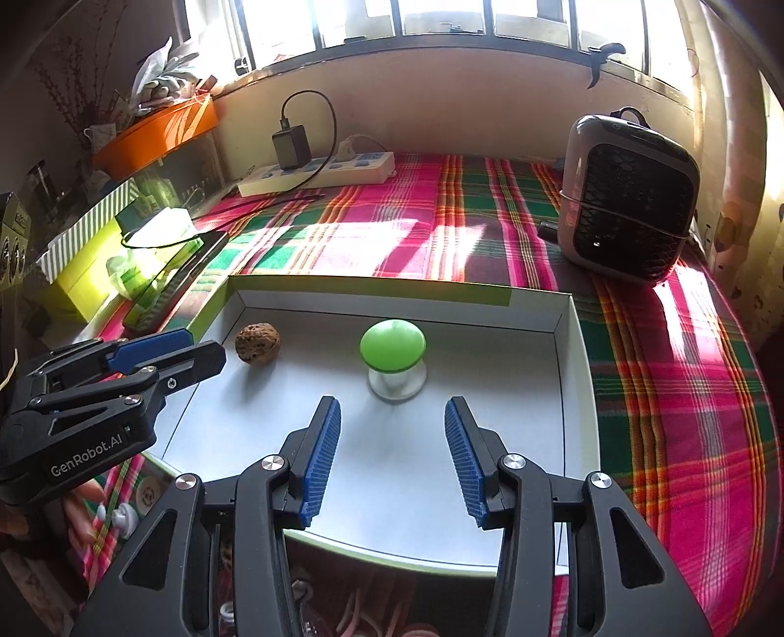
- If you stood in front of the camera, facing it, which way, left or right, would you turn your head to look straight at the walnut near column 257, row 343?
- Right.
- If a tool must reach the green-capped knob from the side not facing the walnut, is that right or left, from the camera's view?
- Right.
